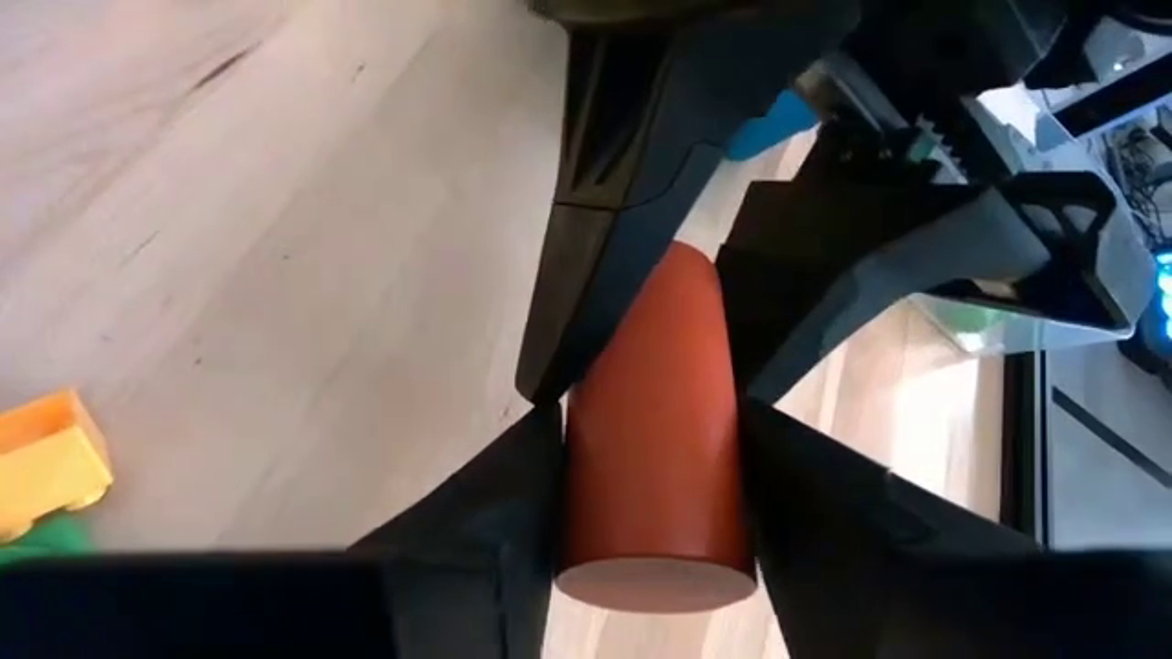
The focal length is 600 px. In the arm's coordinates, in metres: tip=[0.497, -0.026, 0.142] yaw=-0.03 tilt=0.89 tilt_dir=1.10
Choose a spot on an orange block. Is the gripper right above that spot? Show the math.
Orange block: pixel (55, 460)
Spot straight below the gripper: (635, 429)
Error right in the image ≈ -0.106 m
Error up in the image ≈ 0.002 m
Image right, in the arm's axes = (cos(yaw), sin(yaw)) = (cos(-0.03), sin(-0.03)) = (1.000, -0.030)
Image up, in the arm's axes = (-sin(yaw), cos(yaw)) = (0.030, 1.000)
Move = error right · image right + error up · image up = -0.106 · (1.000, -0.030) + 0.002 · (0.030, 1.000) = (-0.106, 0.005) m
Goal = tip + move = (0.497, -0.026) + (-0.106, 0.005) = (0.391, -0.021) m
Length of the move = √((-0.106)² + 0.005²) = 0.106 m
Lined up (within 0.02 m)? 0.106 ≥ 0.02, so no
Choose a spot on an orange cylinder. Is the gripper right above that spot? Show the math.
Orange cylinder: pixel (656, 557)
Spot straight below the gripper: (635, 429)
Error right in the image ≈ -0.011 m, ignoring height (the point only appears right of the landing spot because of the viewpoint)
Error up in the image ≈ -0.023 m
Image right, in the arm's axes = (cos(yaw), sin(yaw)) = (cos(-0.03), sin(-0.03)) = (1.000, -0.030)
Image up, in the arm's axes = (-sin(yaw), cos(yaw)) = (0.030, 1.000)
Move = error right · image right + error up · image up = -0.011 · (1.000, -0.030) + (-0.023) · (0.030, 1.000) = (-0.012, -0.023) m
Goal = tip + move = (0.497, -0.026) + (-0.012, -0.023) = (0.485, -0.049) m
Length of the move = √((-0.012)² + (-0.023)²) = 0.026 m
Lined up (within 0.02 m)? 0.026 ≥ 0.02, so no
